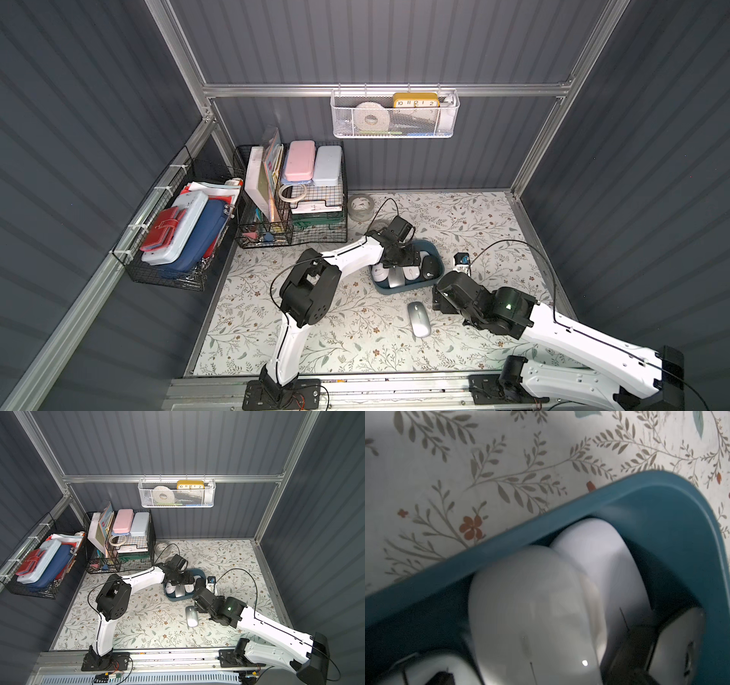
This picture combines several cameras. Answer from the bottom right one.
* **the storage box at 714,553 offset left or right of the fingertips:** 87 millimeters right.
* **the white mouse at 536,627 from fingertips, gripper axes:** 1 millimeter left, 21 millimeters up, 8 millimeters forward.
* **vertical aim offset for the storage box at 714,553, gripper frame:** 42 millimeters up.
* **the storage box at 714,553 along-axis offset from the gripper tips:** 34 millimeters.
